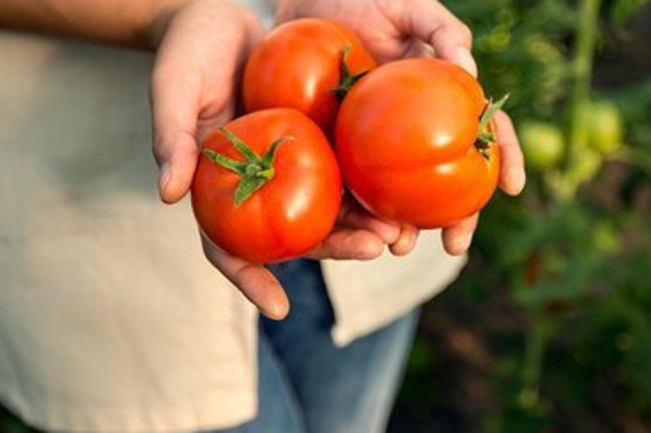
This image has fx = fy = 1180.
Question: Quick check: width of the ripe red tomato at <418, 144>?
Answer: 82 mm wide.

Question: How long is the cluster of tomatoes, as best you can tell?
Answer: 151 mm.

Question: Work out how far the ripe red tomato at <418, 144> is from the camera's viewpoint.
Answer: I'd say 565 mm.

